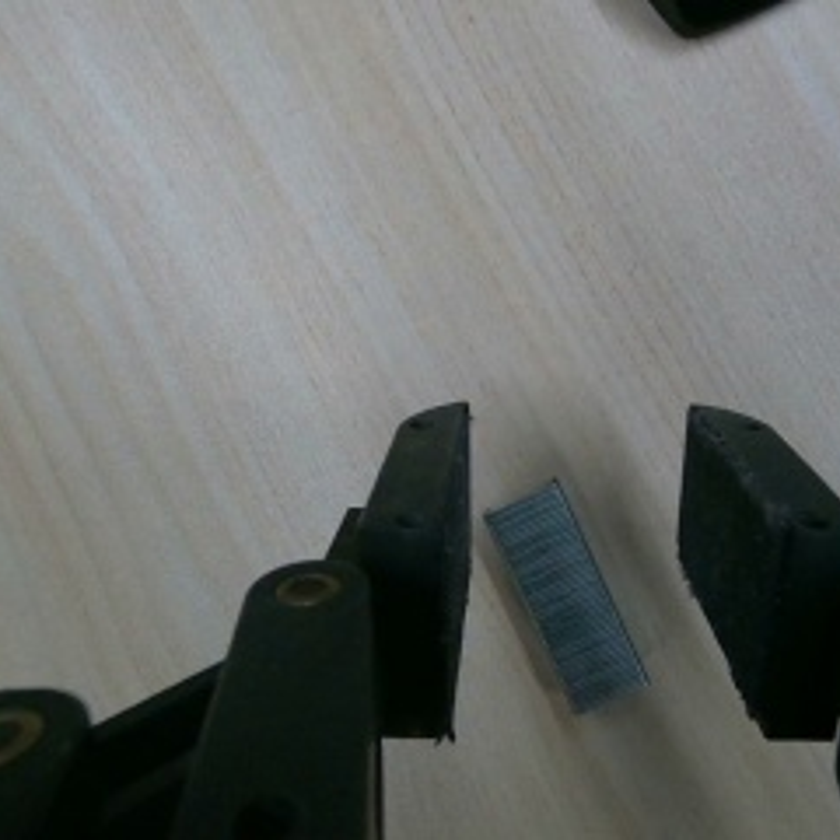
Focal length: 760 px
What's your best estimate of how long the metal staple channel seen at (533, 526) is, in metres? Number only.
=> 0.033
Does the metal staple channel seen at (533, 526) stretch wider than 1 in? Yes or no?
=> no
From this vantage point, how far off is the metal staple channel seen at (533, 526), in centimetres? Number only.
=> 11.4
